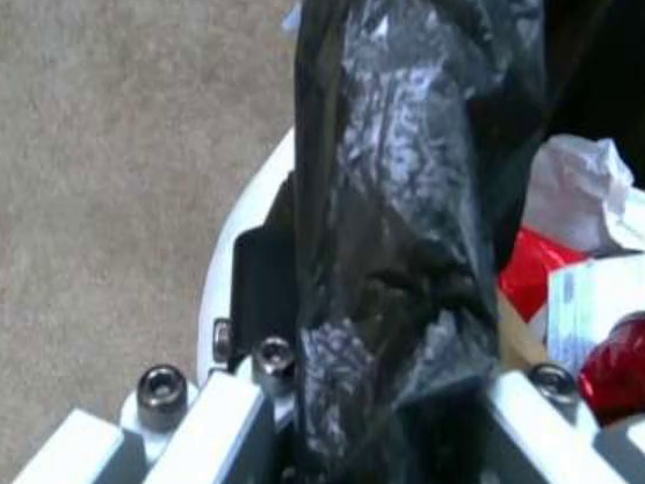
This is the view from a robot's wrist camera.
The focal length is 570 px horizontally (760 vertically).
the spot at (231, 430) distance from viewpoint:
81 millimeters
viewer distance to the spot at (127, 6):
487 millimeters
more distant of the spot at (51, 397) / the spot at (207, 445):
the spot at (51, 397)
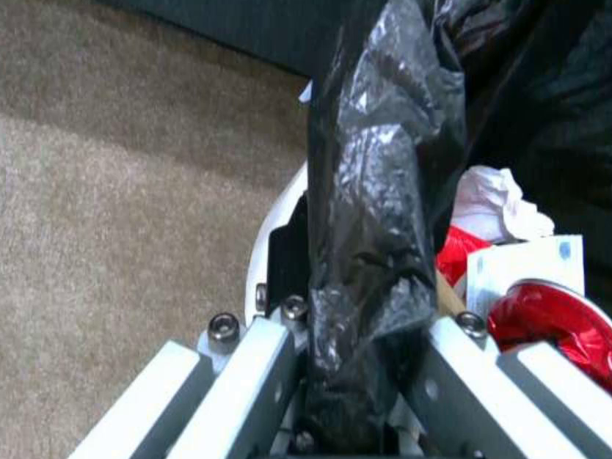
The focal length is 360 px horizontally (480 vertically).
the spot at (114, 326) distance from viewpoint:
355 millimeters
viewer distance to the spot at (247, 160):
462 millimeters
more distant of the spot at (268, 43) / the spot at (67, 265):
the spot at (67, 265)
